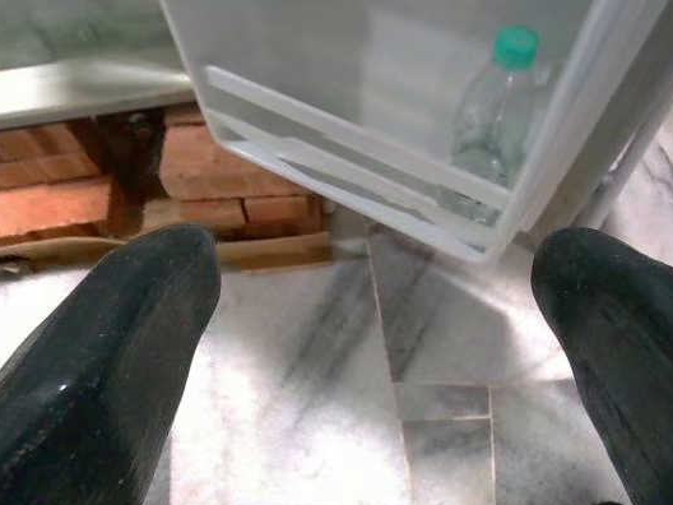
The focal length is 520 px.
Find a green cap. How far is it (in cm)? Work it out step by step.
Pixel: (516, 42)
Opposite edges: (516, 26), (516, 69)
Size in the image = 69 − 26 = 43 px
Real size ≈ 3.0 cm
Depth = focal length × real size / size in the image = 520 × 3.0 / 43 = 36.3 cm
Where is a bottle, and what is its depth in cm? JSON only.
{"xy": [493, 115], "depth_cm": 44.2}
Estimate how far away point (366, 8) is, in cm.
44.9
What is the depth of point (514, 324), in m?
0.788
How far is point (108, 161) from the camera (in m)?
0.888
